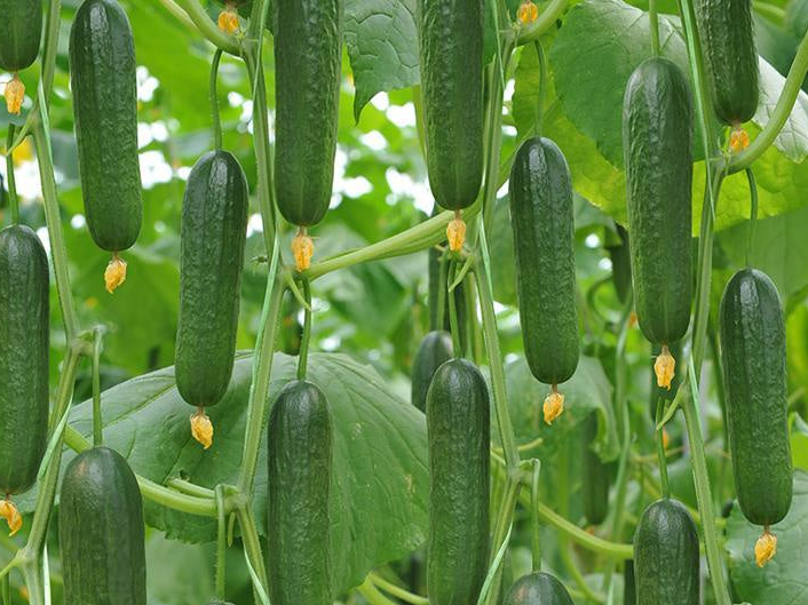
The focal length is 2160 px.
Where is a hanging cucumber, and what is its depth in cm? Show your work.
Location: (660, 204)
Endpoints: (656, 57), (665, 387)
Size in the image = √((665 - 656)² + (387 - 57)²) = 330 px
Physical size ≈ 16.3 cm
Distance from the camera = focal length × physical size / size in the image = 2160 × 16.3 / 330 = 106.7 cm
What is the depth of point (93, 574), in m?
1.027
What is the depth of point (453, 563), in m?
1.085
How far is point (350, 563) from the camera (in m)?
1.366
